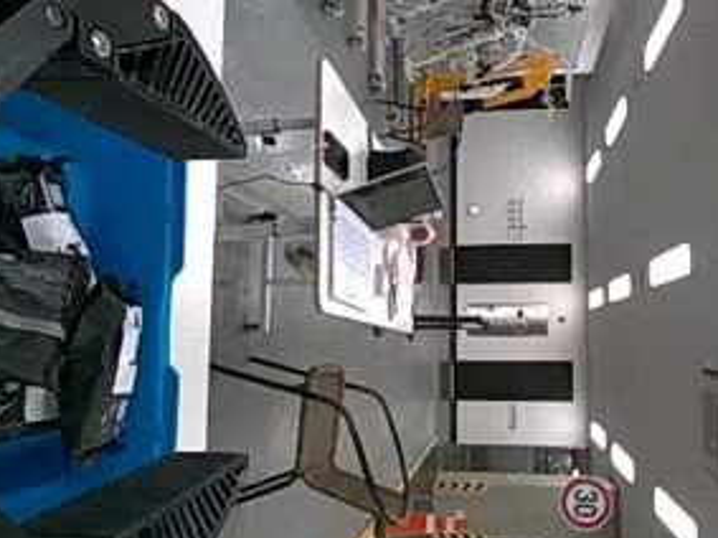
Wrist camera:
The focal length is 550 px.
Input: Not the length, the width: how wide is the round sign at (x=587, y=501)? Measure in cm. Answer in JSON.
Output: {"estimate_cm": 43}
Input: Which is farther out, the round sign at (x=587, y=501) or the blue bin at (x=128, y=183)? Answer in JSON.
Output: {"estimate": "round sign"}
